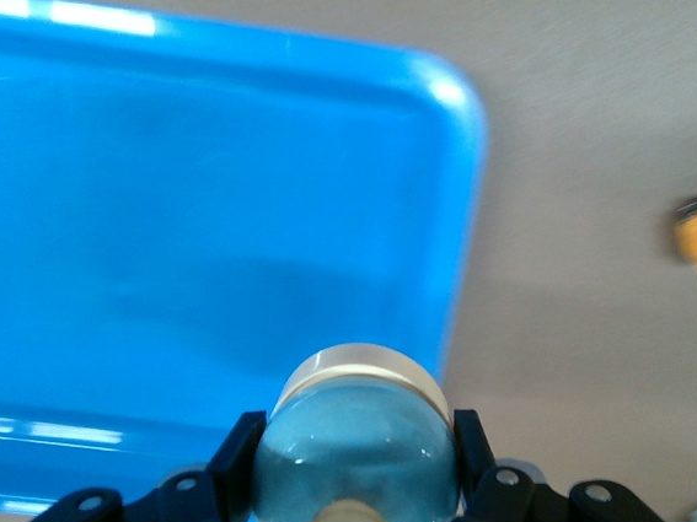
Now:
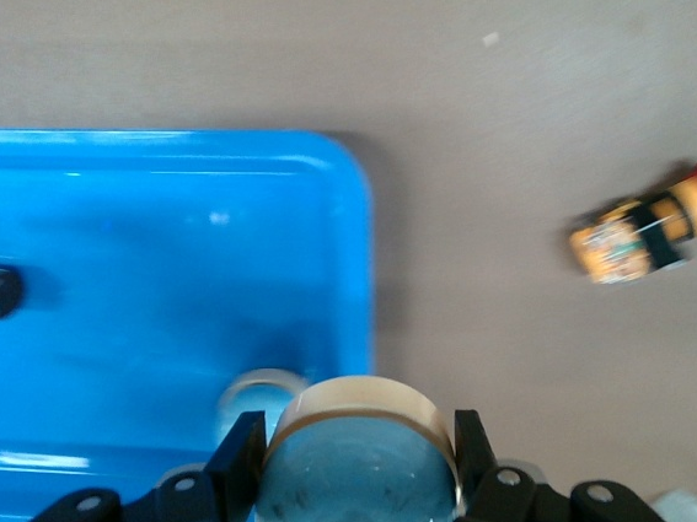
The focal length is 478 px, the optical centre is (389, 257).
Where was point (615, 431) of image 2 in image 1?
[674, 433]
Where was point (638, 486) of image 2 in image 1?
[684, 491]
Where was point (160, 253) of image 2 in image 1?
[200, 185]
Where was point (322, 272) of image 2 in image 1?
[396, 229]
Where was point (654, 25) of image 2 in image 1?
out of view
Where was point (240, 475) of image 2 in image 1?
on the gripper
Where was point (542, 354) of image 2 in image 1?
[619, 345]
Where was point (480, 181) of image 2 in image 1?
[594, 144]
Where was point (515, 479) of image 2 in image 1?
on the gripper
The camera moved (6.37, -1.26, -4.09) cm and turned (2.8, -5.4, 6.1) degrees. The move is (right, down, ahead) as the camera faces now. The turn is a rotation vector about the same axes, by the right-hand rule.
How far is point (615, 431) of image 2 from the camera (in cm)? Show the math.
Match in image 1: (674, 433)
Lens distortion: small
Corrected for the turn = (674, 433) rotated by (-2.8, 5.4, -6.1) degrees = (766, 436)
Parallax in x = 766 − 615 = 151 px
Pixels from centre = 766 − 389 = 377 px
Depth = (focal length × move right − pixels from centre × move ahead) ÷ parallax = (478 × 6.37 − 377 × (-4.09)) ÷ 151 = (3044.86 − (-1541.93)) ÷ 151 = 4586.79 ÷ 151 = 30.4 cm
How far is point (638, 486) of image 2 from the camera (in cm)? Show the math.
Match in image 1: (684, 491)
Lens distortion: small
Corrected for the turn = (684, 491) rotated by (-2.8, 5.4, -6.1) degrees = (787, 500)
Parallax in x = 787 − 638 = 149 px
Pixels from centre = 787 − 389 = 398 px
Depth = (focal length × move right − pixels from centre × move ahead) ÷ parallax = (478 × 6.37 − 398 × (-4.09)) ÷ 149 = (3044.86 − (-1627.82)) ÷ 149 = 4672.68 ÷ 149 = 31.4 cm
